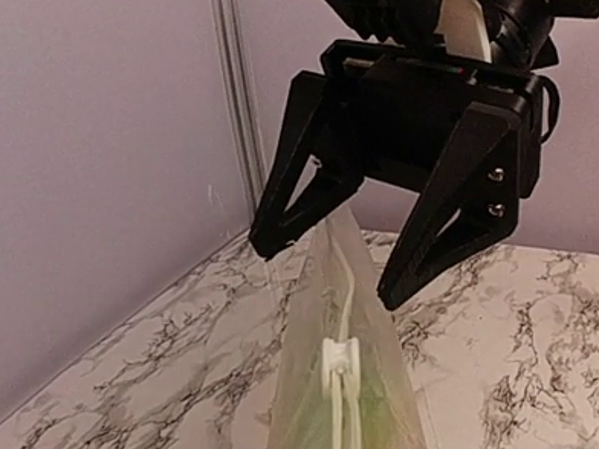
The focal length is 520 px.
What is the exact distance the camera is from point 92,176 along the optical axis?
64.8 cm

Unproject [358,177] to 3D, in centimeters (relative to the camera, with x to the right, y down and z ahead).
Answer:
(2.8, -2.2, 24.5)

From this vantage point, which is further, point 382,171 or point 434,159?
point 382,171

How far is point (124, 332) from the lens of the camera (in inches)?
25.46

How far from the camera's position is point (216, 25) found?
0.837 m

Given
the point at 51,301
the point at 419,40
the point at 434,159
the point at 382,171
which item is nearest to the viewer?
the point at 419,40

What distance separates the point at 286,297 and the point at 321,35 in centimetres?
42.0

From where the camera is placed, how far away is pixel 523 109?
0.591 ft

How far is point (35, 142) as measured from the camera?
1.870 ft

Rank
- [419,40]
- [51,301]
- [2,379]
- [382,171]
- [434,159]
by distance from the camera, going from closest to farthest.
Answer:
[419,40] → [434,159] → [382,171] → [2,379] → [51,301]

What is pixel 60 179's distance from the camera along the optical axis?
605mm

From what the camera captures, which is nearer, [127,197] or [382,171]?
[382,171]

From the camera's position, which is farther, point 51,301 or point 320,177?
point 51,301

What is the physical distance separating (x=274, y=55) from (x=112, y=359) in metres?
0.550

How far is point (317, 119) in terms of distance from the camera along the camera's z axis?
0.212 m

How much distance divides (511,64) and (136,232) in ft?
1.998

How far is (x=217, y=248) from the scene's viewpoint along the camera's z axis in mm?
879

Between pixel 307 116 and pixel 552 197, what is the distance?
61.3 centimetres

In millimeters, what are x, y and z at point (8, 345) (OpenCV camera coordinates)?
(-351, 135, 539)

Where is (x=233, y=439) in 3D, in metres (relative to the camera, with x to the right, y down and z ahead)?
(-0.063, 0.195, 0.442)

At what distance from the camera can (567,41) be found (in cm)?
60.5

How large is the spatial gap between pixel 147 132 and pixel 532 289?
0.573 metres

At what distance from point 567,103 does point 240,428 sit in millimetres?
590
